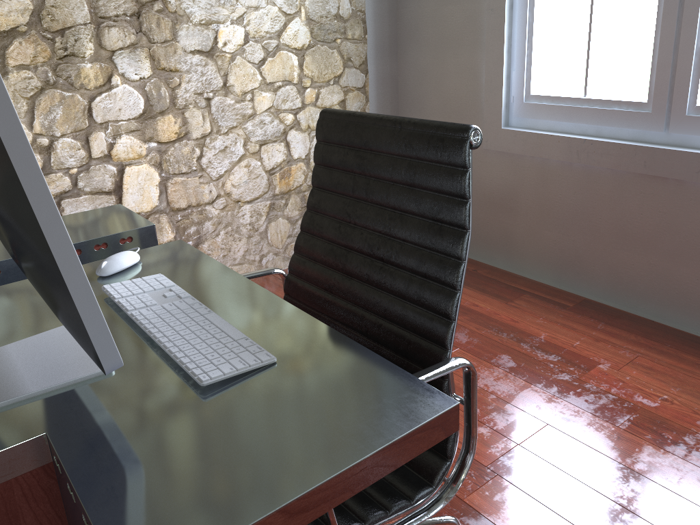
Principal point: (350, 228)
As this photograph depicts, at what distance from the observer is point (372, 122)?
1.17m

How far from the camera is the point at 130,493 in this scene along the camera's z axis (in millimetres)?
641

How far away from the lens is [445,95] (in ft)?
10.3

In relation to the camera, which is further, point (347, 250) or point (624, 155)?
point (624, 155)

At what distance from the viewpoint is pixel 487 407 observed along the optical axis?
1.95 meters

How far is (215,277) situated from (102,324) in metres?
0.48

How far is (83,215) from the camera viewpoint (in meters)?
1.65

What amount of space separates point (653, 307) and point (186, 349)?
7.22ft

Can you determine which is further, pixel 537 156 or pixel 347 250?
pixel 537 156

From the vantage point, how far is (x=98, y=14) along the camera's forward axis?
234cm

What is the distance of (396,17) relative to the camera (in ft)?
10.7

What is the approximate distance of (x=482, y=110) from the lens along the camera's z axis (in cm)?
296

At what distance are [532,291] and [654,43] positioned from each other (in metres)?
1.14

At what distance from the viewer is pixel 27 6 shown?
219cm

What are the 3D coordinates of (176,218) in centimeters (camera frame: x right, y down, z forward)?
(-78, -5, 273)

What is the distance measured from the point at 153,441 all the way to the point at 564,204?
7.73 ft

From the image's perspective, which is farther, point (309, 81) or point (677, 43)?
point (309, 81)

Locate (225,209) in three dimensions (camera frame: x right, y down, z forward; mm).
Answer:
(-588, -91, 2867)

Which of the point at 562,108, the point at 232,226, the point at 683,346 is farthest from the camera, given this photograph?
the point at 232,226

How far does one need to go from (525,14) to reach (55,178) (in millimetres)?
2120

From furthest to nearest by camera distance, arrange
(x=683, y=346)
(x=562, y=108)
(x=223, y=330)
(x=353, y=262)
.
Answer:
(x=562, y=108) → (x=683, y=346) → (x=353, y=262) → (x=223, y=330)

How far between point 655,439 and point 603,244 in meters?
1.03

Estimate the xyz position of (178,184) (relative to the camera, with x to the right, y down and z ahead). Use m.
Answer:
(-0.77, -0.20, 2.69)
